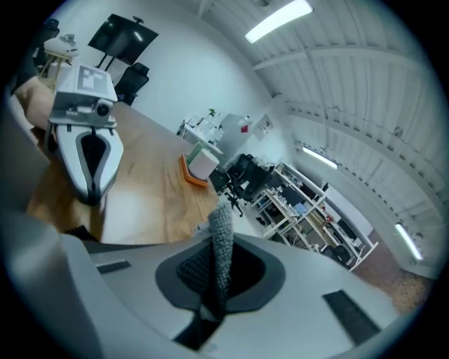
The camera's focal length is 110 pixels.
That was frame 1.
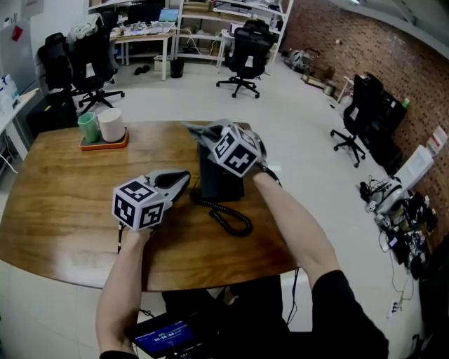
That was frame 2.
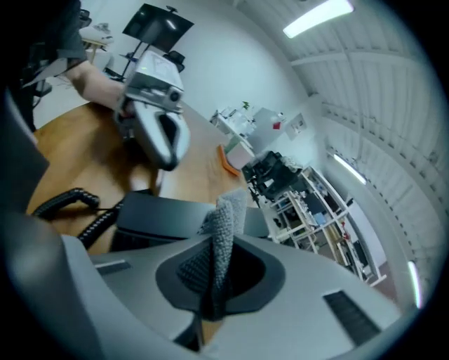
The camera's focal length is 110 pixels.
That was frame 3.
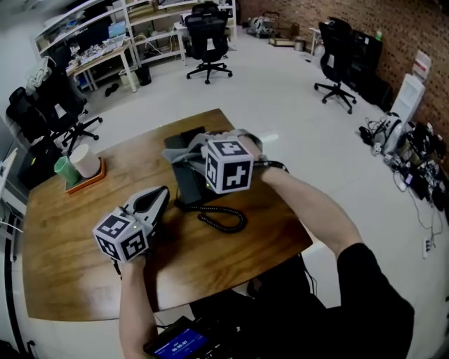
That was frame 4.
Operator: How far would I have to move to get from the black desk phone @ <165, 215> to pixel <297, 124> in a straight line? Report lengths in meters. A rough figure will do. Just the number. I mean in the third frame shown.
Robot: 3.0
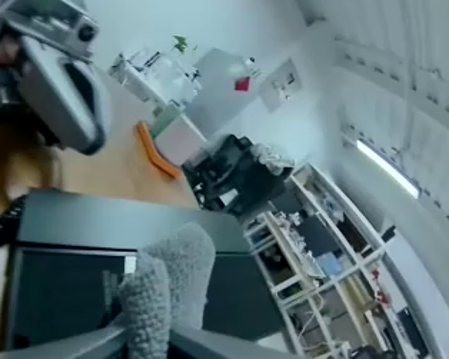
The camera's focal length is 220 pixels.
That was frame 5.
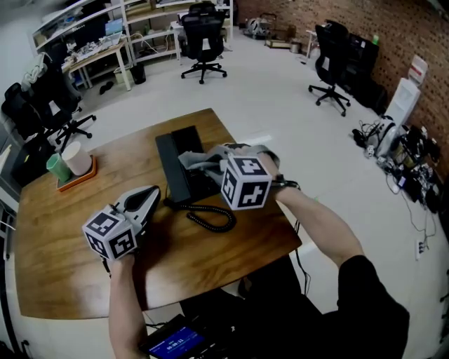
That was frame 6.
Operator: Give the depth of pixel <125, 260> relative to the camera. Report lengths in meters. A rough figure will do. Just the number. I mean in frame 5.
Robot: 0.1
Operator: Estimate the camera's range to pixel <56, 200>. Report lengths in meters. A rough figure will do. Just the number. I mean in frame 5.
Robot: 0.1
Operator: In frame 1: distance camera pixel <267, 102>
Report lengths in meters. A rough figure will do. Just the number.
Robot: 2.2
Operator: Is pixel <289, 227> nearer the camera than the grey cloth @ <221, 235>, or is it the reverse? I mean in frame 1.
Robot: grey cloth @ <221, 235>
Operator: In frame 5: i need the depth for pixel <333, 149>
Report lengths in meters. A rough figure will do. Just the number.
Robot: 3.8
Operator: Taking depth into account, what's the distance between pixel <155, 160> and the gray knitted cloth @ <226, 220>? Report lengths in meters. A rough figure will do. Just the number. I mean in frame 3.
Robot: 0.1
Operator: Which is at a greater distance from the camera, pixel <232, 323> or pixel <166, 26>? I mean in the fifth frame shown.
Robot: pixel <166, 26>
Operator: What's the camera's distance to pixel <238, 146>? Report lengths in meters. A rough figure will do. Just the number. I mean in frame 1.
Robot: 2.2
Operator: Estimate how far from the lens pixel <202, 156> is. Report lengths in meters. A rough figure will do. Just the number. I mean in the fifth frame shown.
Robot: 2.7
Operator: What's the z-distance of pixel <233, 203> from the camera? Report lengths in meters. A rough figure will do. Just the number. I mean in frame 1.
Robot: 2.0
